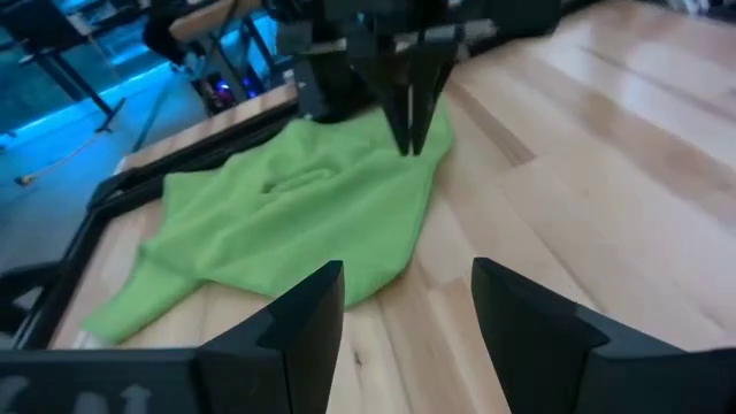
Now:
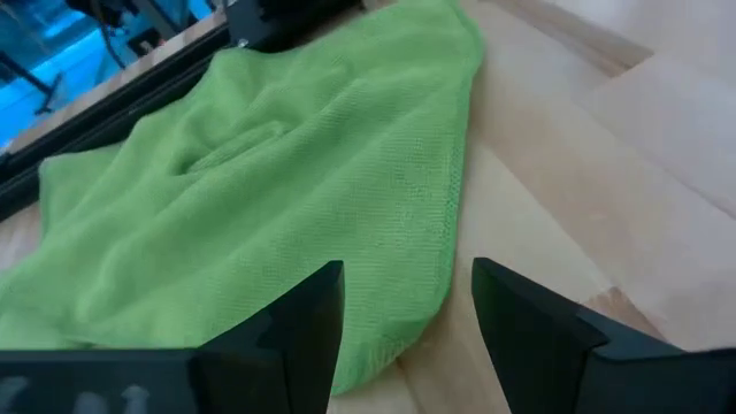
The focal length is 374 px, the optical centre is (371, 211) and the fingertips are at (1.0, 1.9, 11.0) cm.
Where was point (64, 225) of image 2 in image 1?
[182, 215]
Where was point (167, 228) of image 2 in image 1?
[257, 223]
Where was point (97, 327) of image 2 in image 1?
[207, 273]
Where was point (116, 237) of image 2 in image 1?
[222, 226]
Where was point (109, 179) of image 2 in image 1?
[212, 191]
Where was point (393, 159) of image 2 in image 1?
[390, 198]
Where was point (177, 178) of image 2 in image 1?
[263, 195]
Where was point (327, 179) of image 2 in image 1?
[352, 206]
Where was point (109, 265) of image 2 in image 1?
[218, 240]
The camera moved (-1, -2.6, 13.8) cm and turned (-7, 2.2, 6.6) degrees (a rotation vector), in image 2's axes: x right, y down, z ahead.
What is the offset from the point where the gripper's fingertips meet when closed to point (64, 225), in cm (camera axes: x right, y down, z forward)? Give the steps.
In image 1: (182, 215)
Lens distortion: small
With the camera's turn undone = (182, 215) rotated by (7, -2.2, -6.6) degrees = (162, 192)
Parallax in x = 162 - 64 = 98 px
Pixels from centre = 162 - 371 = -209 px
Depth = (focal length × move right - pixels from centre × move ahead) / parallax = (374 × (-1) - (-209) × 13.8) / 98 = (-374 - (-2884.2)) / 98 = 2510.2 / 98 = 25.6 cm
Right of the camera ≈ -21.3 cm
Down from the camera ≈ 1.0 cm
From the fingertips = (right, down, depth) - fingertips = (-21.3, 1.0, 25.6) - (1.0, 1.9, 11.0) = (-22.3, -0.9, 14.6) cm
Between the fingers? no
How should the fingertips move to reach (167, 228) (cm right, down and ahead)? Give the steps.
In image 1: (257, 223)
Lens distortion: small
With the camera's turn undone = (257, 223) rotated by (7, -2.2, -6.6) degrees = (240, 191)
Parallax in x = 240 - 167 = 73 px
Pixels from centre = 240 - 371 = -131 px
Depth = (focal length × move right - pixels from centre × move ahead) / parallax = (374 × (-1) - (-131) × 13.8) / 73 = (-374 - (-1807.8)) / 73 = 1433.8 / 73 = 19.6 cm
Right of the camera ≈ -10.8 cm
Down from the camera ≈ 0.9 cm
From the fingertips = (right, down, depth) - fingertips = (-10.8, 0.9, 19.6) - (1.0, 1.9, 11.0) = (-11.8, -1.0, 8.6) cm
Between the fingers? no
